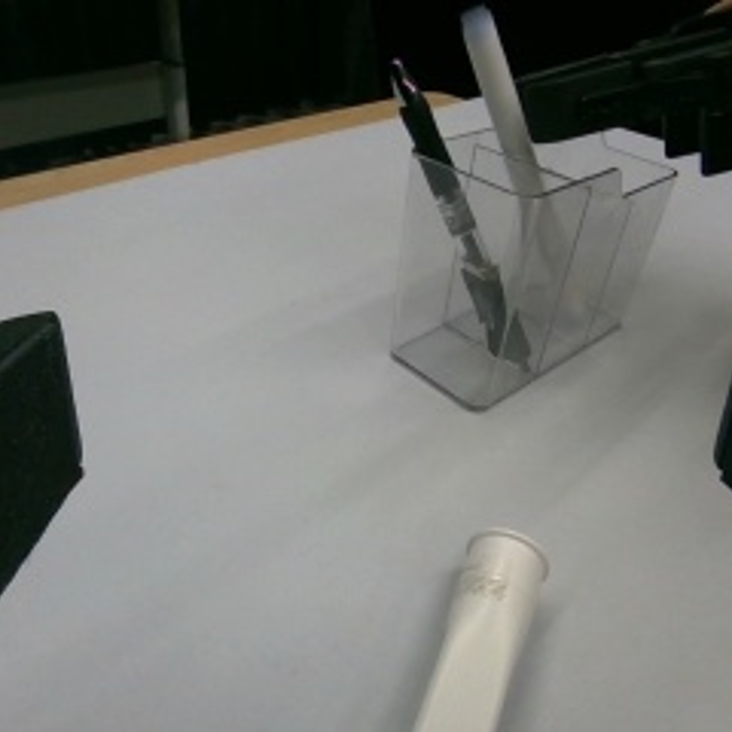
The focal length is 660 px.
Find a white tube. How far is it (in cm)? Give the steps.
Position in the image: (486, 626)
Endpoints: (446, 625), (519, 647)
Apparent size = sqrt((519 - 446)^2 + (647 - 625)^2) = 76 px
True size: about 2.1 cm
Distance from the camera = focal length * true size / apparent size = 660 * 2.1 / 76 = 18.2 cm
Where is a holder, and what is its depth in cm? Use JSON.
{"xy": [529, 276], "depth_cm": 26.1}
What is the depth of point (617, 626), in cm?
21.5
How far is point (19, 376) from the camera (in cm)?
7.0
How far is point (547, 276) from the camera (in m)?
0.27
